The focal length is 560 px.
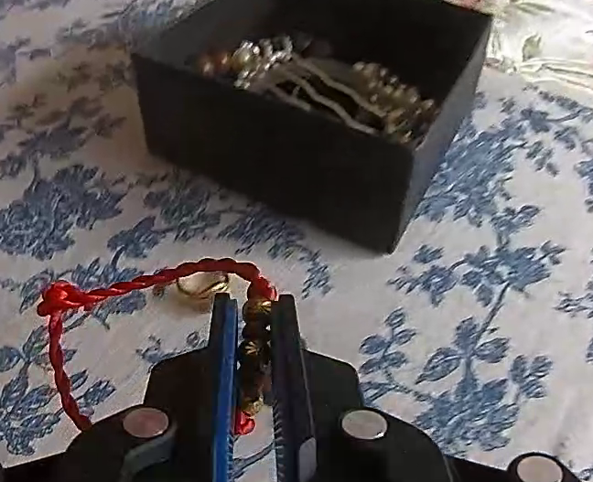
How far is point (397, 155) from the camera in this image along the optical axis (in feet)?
0.617

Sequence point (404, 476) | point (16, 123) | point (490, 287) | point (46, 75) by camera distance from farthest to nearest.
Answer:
point (46, 75), point (16, 123), point (490, 287), point (404, 476)

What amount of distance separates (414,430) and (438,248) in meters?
0.156

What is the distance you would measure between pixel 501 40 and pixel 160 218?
90.8cm

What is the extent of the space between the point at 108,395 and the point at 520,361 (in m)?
0.148

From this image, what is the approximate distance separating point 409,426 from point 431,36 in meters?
0.239

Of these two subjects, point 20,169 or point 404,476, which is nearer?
point 404,476

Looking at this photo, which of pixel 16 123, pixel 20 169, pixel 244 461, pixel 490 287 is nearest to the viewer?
pixel 244 461

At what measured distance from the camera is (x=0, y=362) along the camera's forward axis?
0.606ft

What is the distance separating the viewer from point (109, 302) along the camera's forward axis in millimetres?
207

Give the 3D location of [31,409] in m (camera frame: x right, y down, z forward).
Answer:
(-0.090, 0.061, 0.175)

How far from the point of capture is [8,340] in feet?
0.628

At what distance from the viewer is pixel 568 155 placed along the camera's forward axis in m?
0.274

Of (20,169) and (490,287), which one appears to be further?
(20,169)

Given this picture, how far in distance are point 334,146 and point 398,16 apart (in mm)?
121

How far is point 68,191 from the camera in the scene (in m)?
0.244

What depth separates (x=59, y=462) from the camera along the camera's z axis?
0.071 meters

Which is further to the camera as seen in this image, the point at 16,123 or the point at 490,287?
the point at 16,123

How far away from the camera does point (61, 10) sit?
36.7cm

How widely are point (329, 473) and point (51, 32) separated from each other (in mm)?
363

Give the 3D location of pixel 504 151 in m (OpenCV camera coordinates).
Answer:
(0.108, -0.044, 0.275)

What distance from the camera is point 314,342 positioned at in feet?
0.658

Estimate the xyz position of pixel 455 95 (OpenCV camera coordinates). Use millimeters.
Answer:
(66, -58, 220)
